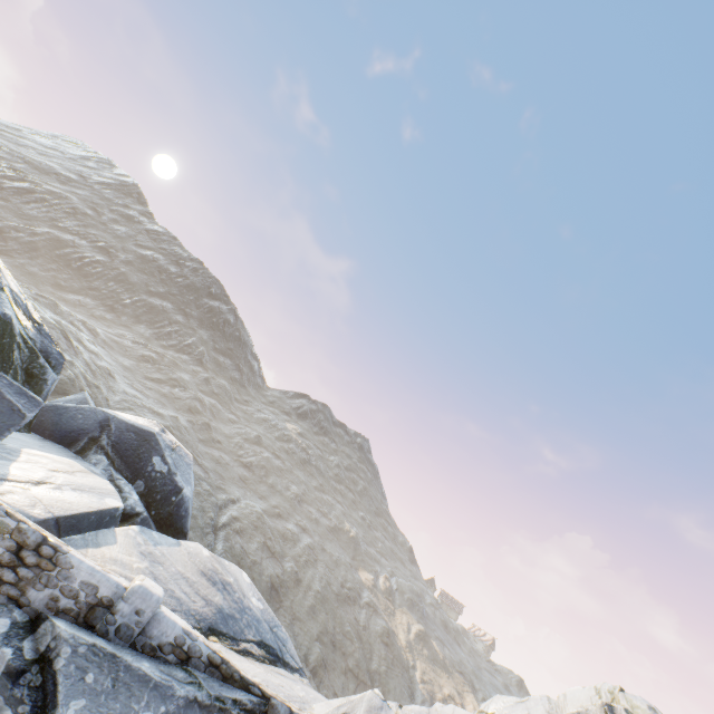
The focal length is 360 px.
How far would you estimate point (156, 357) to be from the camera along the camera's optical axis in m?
60.5

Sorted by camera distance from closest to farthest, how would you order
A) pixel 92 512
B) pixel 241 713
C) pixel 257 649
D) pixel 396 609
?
1. pixel 241 713
2. pixel 92 512
3. pixel 257 649
4. pixel 396 609

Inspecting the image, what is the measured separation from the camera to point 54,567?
6934mm

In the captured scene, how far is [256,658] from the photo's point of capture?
11.8 m

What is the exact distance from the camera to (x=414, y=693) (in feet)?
127

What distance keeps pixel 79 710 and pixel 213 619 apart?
6.15 metres

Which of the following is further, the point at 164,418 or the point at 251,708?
the point at 164,418

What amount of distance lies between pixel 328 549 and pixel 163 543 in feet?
143

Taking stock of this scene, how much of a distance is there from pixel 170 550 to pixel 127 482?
356 cm

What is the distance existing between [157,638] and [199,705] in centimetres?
151

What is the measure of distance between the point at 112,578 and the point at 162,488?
9.26 m

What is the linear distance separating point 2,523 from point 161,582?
5316mm

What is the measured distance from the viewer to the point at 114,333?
58.8 metres

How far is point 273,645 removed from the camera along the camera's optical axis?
13.2 metres

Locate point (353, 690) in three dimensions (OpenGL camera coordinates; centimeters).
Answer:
(-34, -2860, -3066)

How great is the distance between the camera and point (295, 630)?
98.8 feet

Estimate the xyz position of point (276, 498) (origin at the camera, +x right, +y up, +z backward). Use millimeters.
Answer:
(-11753, -20507, -51875)

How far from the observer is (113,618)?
7004 millimetres

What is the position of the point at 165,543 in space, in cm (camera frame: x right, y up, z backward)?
(-672, -656, -1253)

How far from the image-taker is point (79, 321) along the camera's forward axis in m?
47.2

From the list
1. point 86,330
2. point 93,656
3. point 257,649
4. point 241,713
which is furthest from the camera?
point 86,330

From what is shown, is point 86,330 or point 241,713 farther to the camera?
point 86,330

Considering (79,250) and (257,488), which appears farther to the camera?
(79,250)
